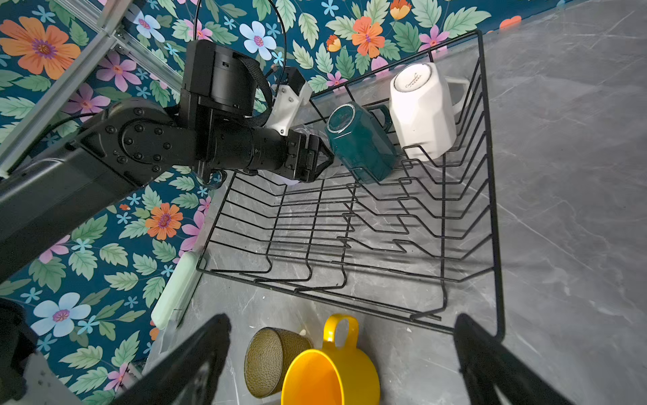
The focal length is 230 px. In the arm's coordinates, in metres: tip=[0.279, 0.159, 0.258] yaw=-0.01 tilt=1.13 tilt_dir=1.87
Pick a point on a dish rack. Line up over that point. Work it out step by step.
Dish rack: pixel (387, 249)
Spot straight below the gripper: (450, 341)
Gap right in the image ~ -0.060 m
Gap up in the image ~ 0.116 m
Image right, in the arm's axes = (cos(yaw), sin(yaw)) = (cos(-0.01), sin(-0.01)) = (1.000, -0.010)
Image up, in the arm's axes = (-sin(yaw), cos(yaw)) = (0.010, 1.000)
Move = gap right * image right + gap up * image up = -0.060 * (1.000, -0.010) + 0.116 * (0.010, 1.000) = (-0.059, 0.117) m
New position = tip + move = (0.279, 0.159) + (-0.059, 0.117) = (0.220, 0.276) m
Length of the move = sqrt((-0.059)**2 + 0.117**2) = 0.131 m
Already lined up (within 0.02 m)? 0.131 >= 0.02, so no
